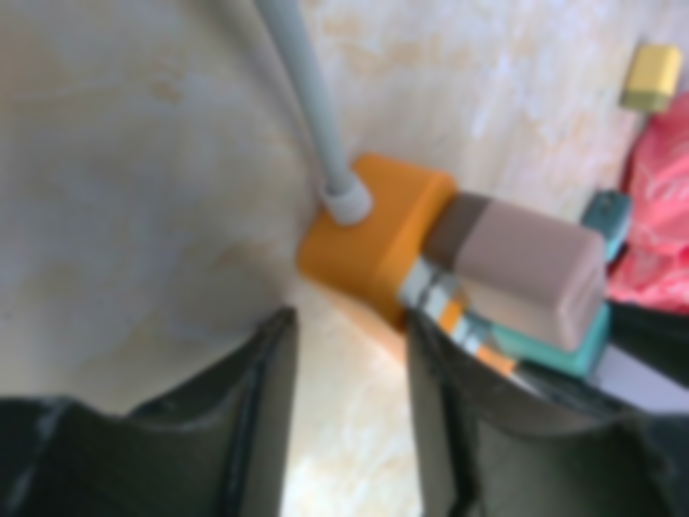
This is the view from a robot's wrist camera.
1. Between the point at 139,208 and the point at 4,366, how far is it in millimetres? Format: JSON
{"result_mm": 42}
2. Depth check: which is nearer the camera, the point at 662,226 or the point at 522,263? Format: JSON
{"result": "point at 522,263"}
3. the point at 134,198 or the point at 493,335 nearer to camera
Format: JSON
{"result": "point at 134,198"}
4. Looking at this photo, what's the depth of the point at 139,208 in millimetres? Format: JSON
{"result_mm": 106}
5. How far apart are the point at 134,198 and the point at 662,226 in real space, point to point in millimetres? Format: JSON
{"result_mm": 457}
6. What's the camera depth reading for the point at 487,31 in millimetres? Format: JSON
{"result_mm": 186}
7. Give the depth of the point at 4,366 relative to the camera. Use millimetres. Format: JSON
{"result_mm": 95}
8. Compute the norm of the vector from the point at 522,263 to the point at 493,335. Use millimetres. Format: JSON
{"result_mm": 60}
